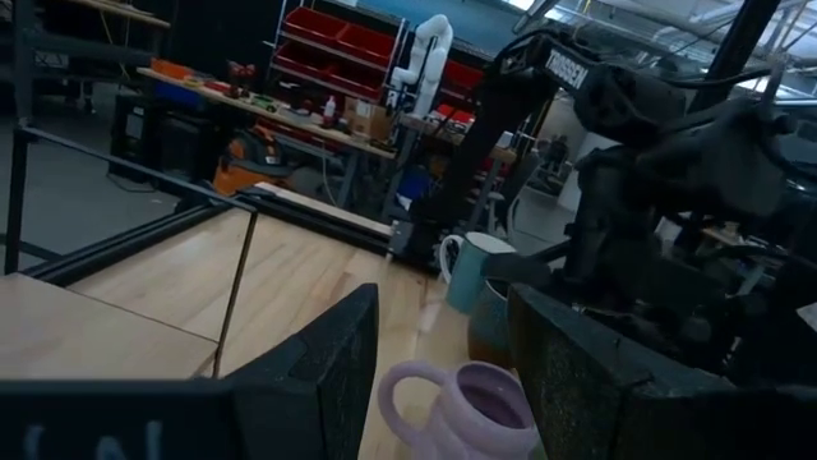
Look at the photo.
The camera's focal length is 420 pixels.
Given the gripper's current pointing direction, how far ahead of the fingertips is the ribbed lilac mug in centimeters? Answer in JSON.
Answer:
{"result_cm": 14.5}
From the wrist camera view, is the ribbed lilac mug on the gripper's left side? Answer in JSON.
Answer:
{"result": false}
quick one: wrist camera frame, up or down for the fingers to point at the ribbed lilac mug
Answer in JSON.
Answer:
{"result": "down"}
